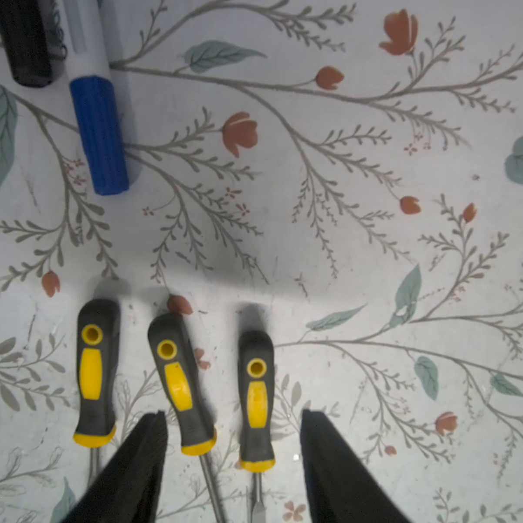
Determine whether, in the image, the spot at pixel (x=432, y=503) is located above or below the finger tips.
below
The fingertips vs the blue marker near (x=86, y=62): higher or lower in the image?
lower
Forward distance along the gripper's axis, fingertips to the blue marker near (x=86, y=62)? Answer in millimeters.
about 57 millimeters
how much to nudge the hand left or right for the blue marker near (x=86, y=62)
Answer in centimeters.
left by 5.0 centimeters
